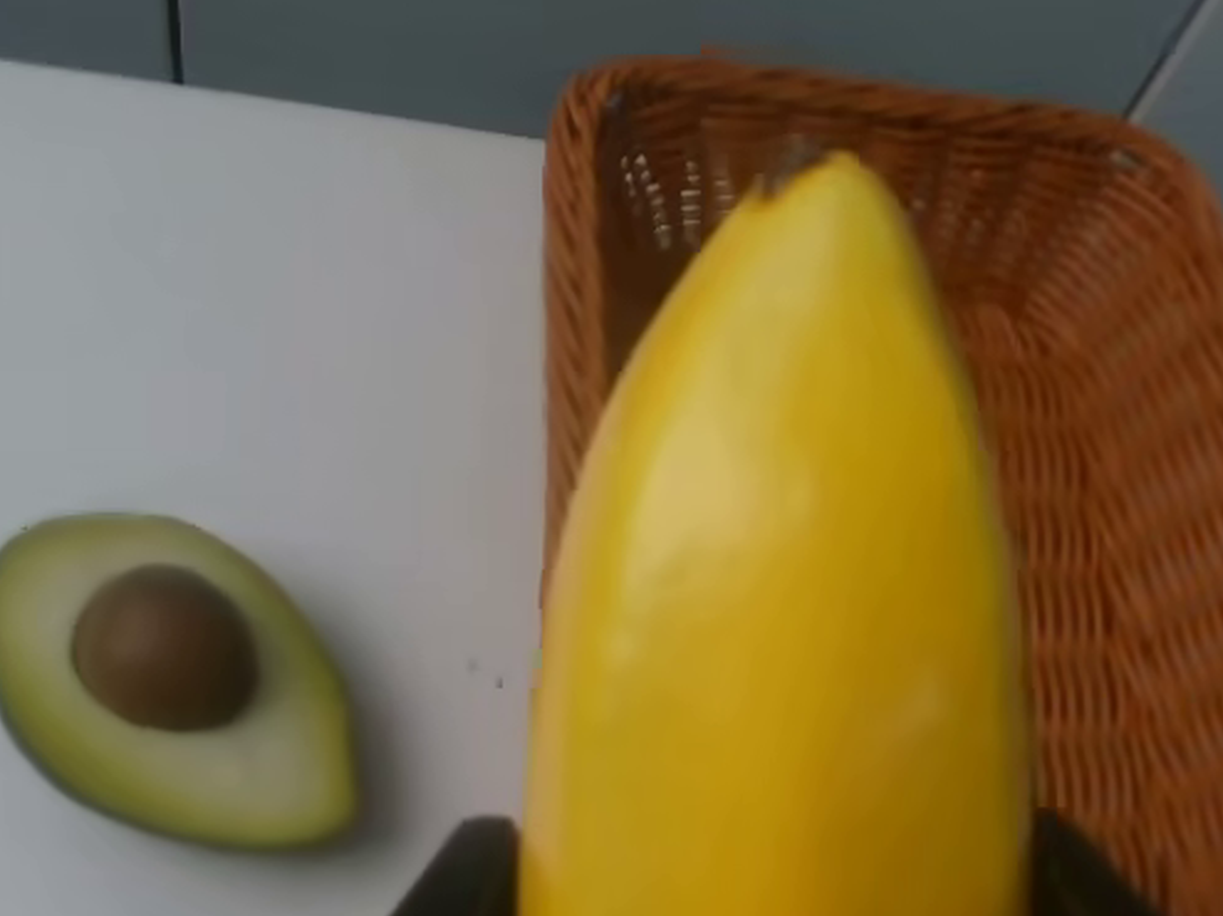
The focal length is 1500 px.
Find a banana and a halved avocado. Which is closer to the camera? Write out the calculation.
Banana: at (776, 642), depth ≈ 8.0 cm
Halved avocado: at (169, 677), depth ≈ 31.7 cm
Comparison: 8.0 < 31.7
Answer: banana
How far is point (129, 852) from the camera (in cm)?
33.6
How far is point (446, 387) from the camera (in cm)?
41.9
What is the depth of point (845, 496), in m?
0.08
